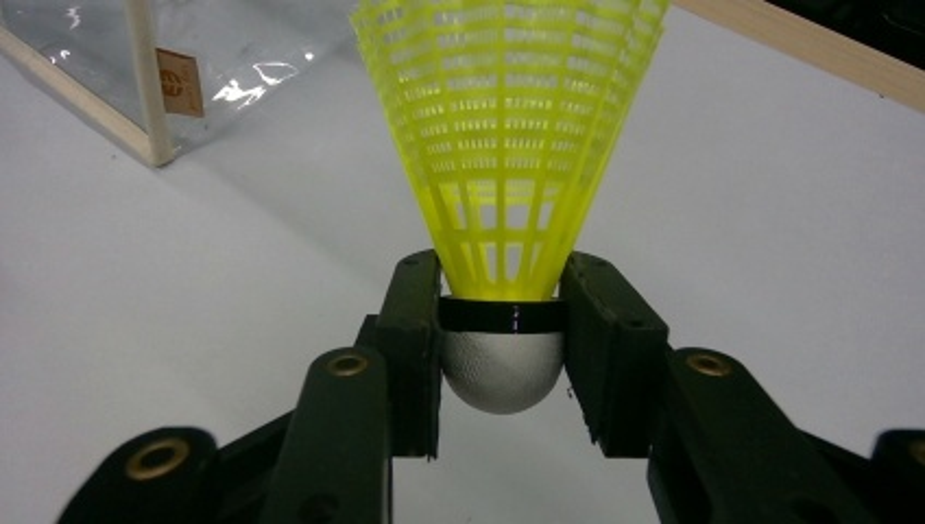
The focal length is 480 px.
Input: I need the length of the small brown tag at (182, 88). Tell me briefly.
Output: It's about 2.9 cm long.
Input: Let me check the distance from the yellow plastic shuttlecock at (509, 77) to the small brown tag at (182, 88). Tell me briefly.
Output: Roughly 21.9 cm in a straight line.
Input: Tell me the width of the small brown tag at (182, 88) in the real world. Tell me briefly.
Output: About 1.8 cm.
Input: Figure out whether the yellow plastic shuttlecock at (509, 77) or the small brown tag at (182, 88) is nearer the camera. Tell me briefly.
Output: I'd say the yellow plastic shuttlecock.
